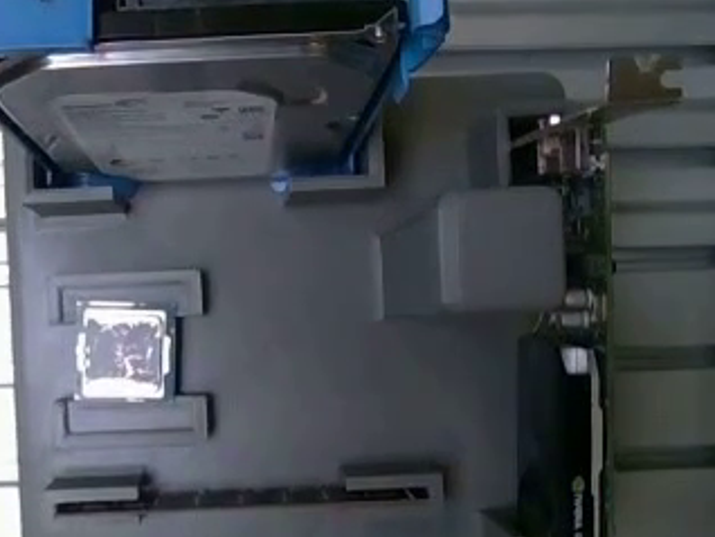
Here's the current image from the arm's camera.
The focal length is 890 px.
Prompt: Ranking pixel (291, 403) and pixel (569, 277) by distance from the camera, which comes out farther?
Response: I think pixel (291, 403).

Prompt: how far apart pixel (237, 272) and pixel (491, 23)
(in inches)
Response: approx 5.5 inches

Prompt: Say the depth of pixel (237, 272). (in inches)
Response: Roughly 13.3 inches.

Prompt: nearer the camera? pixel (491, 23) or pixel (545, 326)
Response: Pixel (545, 326) sits closer.

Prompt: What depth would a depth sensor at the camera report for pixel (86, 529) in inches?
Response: 12.8 inches, roughly.

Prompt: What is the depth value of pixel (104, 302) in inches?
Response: 12.6 inches, roughly.

